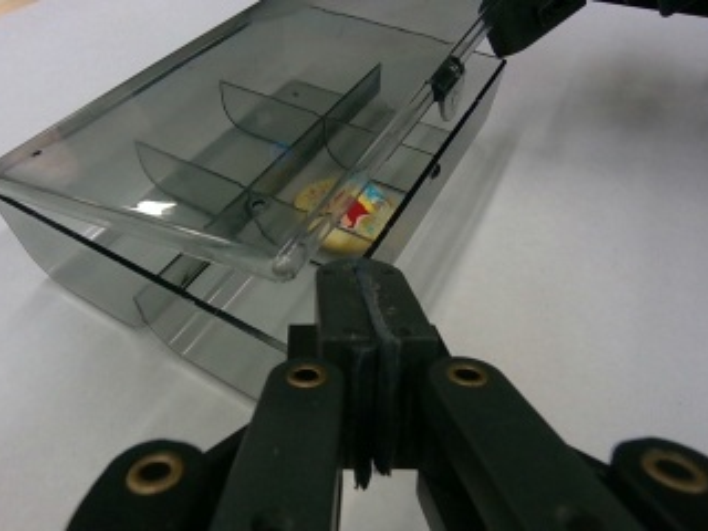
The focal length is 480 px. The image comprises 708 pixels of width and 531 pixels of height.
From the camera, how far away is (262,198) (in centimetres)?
18.6

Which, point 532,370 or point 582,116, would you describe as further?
point 582,116

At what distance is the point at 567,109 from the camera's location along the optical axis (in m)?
0.288

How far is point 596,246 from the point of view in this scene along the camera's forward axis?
214mm

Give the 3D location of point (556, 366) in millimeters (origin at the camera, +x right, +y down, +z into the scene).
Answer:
(70, 35, 172)

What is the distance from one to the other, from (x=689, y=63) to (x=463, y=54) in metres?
0.228

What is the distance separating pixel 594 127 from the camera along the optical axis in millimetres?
278

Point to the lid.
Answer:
(180, 155)

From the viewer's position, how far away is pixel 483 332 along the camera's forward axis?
0.588 ft

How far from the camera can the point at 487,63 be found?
22.8cm

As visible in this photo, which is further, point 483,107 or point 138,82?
point 483,107

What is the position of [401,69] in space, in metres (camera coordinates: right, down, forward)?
(0.024, -0.101, 0.249)

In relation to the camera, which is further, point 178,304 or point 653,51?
point 653,51

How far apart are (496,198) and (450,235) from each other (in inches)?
1.44

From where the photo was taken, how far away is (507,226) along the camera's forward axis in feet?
0.715

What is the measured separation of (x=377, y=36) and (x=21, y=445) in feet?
0.755

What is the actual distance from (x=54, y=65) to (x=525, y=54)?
0.308m

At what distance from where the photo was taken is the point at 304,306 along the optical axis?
0.588ft
